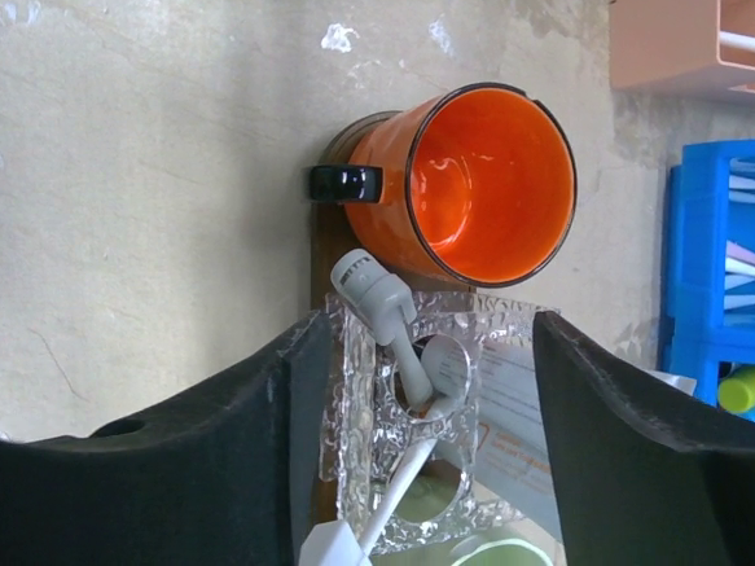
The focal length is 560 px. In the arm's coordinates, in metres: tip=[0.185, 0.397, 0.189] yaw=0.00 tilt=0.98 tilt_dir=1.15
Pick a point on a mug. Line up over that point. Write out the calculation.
Mug: pixel (452, 189)
Spot straight below the gripper: (407, 315)
Error right in the image ≈ 0.096 m
Error up in the image ≈ 0.051 m
Image right, in the arm's axes = (cos(yaw), sin(yaw)) = (cos(0.00), sin(0.00)) = (1.000, 0.000)
Image up, in the arm's axes = (-sin(yaw), cos(yaw)) = (0.000, 1.000)
Move = error right × image right + error up × image up = 0.096 × (1.000, 0.000) + 0.051 × (0.000, 1.000) = (0.096, 0.051) m
New position = tip + move = (0.185, 0.397) + (0.096, 0.051) = (0.281, 0.448) m
Distance to move = √(0.096² + 0.051²) = 0.109 m
Already lined up (within 0.02 m)? 0.109 ≥ 0.02, so no
